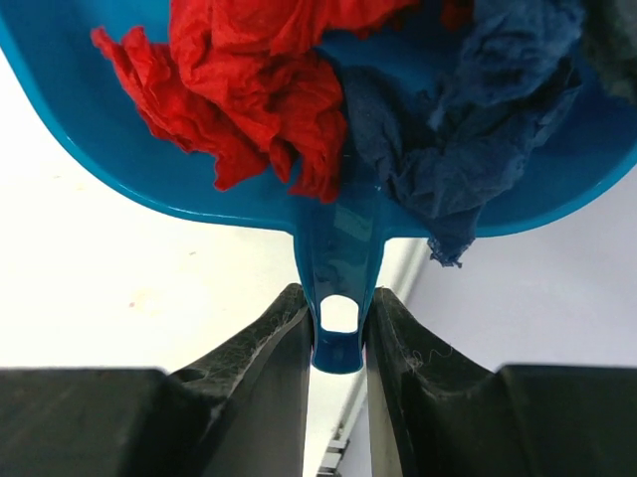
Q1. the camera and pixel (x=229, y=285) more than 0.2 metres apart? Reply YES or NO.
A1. YES

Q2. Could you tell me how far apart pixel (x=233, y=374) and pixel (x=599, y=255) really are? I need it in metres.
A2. 0.345

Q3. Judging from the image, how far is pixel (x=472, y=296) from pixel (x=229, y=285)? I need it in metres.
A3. 0.254

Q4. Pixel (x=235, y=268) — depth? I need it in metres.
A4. 0.448

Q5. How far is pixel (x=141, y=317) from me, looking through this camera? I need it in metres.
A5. 0.435

